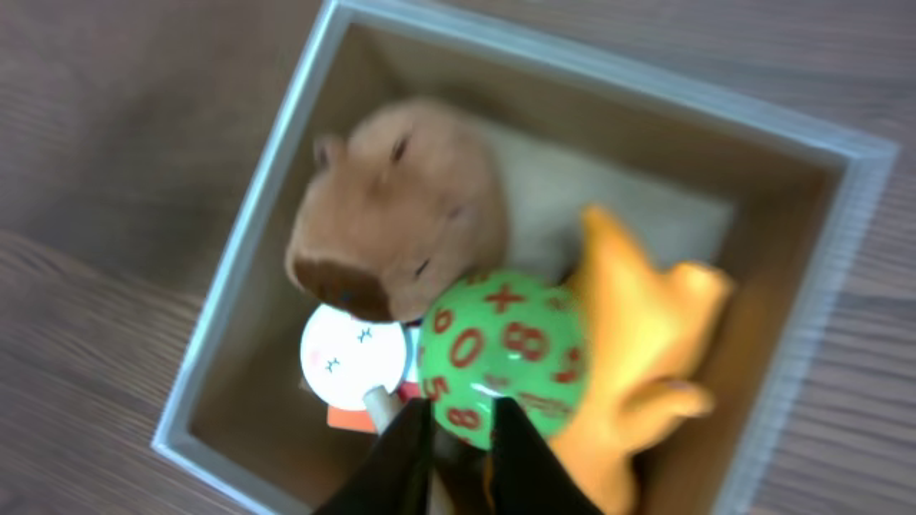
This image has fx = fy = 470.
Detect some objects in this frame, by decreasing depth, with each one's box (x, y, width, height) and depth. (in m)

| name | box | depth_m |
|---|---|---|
| white round object | [301, 305, 107, 106] | 0.200 |
| orange toy | [548, 206, 185, 309] | 0.180 |
| gray box | [153, 0, 743, 515] | 0.158 |
| brown plush toy | [286, 99, 222, 223] | 0.157 |
| green ball | [419, 270, 168, 179] | 0.147 |

